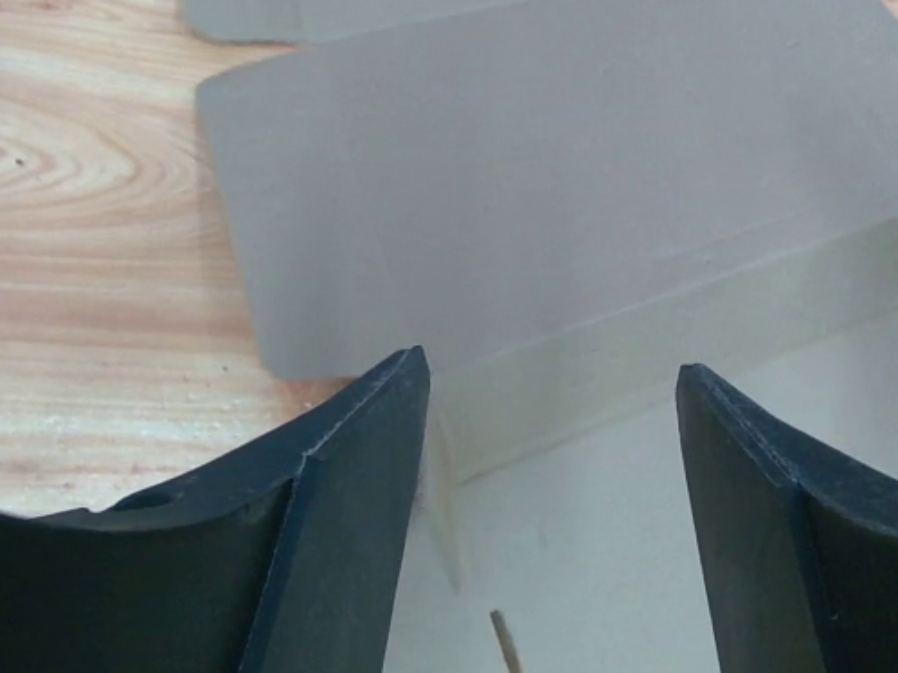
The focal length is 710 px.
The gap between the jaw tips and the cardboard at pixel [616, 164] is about 9 in.
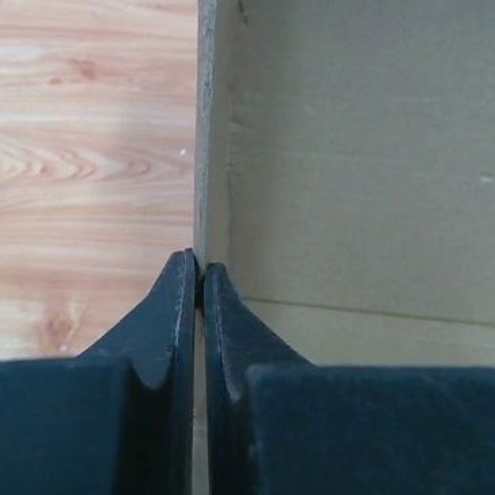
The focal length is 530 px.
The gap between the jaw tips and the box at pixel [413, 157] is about 3 in.
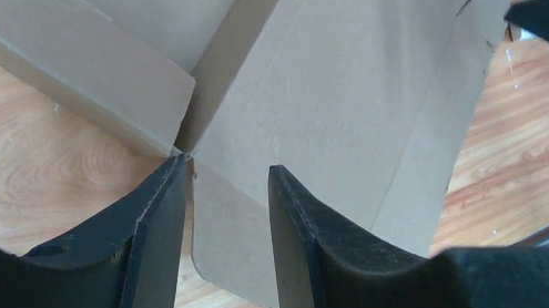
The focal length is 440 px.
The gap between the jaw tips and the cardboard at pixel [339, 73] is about 7 in.
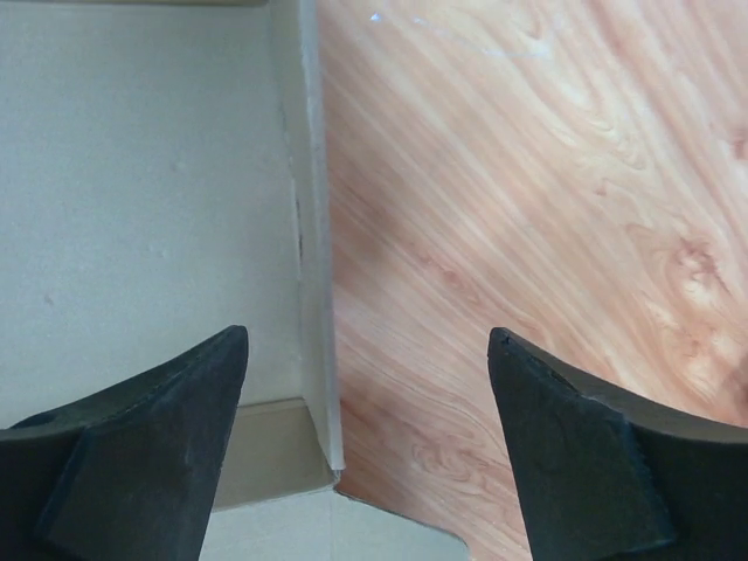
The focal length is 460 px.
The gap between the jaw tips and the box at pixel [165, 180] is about 4 in.
